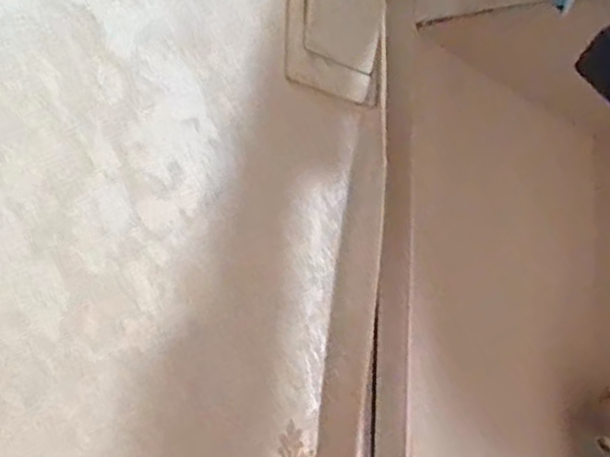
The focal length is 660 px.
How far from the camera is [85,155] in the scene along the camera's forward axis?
24.3 centimetres

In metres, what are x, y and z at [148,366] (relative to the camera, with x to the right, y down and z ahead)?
(-0.065, 0.056, 0.270)

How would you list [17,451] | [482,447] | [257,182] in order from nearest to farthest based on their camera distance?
1. [17,451]
2. [257,182]
3. [482,447]

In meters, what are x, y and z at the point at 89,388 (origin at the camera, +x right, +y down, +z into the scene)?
(-0.082, 0.060, 0.248)

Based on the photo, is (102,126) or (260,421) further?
(260,421)

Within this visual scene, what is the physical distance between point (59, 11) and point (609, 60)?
19.3cm

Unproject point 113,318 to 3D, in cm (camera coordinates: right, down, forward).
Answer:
(-7.5, 3.5, 25.6)

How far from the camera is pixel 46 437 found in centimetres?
23.3

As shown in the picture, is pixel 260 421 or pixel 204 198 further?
pixel 260 421

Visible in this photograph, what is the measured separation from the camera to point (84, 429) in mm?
247

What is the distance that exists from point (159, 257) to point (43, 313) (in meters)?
0.056

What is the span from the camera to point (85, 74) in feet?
0.797

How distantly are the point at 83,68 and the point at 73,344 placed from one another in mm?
103

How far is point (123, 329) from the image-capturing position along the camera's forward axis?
25.9cm

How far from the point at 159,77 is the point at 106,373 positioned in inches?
4.79

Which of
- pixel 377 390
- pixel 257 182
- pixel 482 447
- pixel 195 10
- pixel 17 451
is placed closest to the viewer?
pixel 17 451

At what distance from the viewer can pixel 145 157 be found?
267 mm

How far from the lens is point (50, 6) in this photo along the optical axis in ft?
0.754

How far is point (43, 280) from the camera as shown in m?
0.231

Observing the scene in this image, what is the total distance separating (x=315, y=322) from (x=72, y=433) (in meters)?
0.150

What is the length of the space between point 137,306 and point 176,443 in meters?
0.064

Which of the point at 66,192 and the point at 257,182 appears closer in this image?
the point at 66,192

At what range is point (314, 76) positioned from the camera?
1.147 feet
